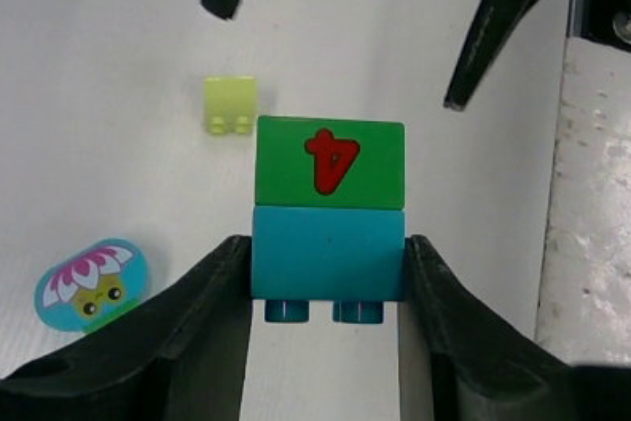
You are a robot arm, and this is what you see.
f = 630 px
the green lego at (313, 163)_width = 2 cm
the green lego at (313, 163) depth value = 13 cm
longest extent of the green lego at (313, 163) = 3 cm
